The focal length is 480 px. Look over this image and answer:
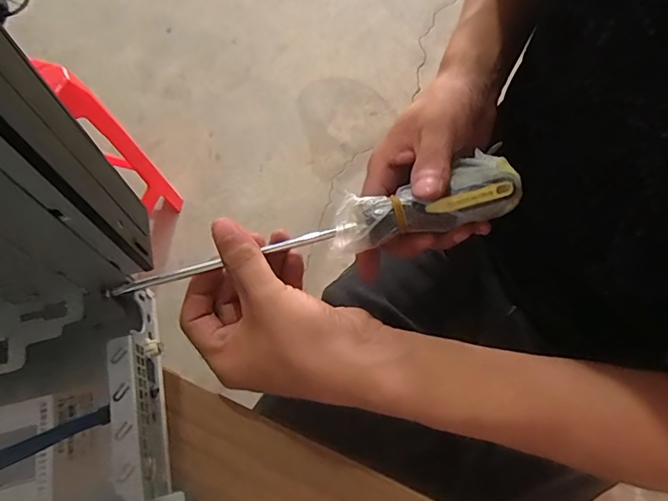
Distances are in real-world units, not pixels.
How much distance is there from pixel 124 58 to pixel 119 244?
4.074 feet

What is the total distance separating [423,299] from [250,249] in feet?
0.553

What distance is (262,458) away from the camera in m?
0.280

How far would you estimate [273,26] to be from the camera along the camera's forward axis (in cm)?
141.6

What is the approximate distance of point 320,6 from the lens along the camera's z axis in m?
1.447

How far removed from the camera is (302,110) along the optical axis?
4.265 ft

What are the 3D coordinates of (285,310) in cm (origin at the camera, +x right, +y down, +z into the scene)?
(-2.6, 3.3, 26.1)

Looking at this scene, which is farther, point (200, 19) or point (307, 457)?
point (200, 19)

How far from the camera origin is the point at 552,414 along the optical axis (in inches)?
10.29

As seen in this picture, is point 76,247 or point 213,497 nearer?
point 76,247

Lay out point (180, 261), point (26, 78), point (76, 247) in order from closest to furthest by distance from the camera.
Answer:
point (26, 78) → point (76, 247) → point (180, 261)

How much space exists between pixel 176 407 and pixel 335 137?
106.1 centimetres

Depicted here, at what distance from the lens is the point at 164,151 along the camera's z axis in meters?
1.218

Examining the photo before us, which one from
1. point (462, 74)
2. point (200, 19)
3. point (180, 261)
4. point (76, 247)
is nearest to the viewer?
point (76, 247)

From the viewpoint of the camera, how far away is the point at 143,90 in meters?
1.273

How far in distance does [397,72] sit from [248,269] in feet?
4.049

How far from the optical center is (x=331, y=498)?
0.272 meters

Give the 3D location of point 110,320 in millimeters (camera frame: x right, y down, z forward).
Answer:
(-144, 45, 317)

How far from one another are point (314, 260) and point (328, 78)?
1.791ft

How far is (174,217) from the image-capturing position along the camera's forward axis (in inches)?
45.71

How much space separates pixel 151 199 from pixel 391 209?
91.2 cm

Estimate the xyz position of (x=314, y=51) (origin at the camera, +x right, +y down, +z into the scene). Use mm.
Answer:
(-53, -573, 1380)

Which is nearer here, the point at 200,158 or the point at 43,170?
the point at 43,170
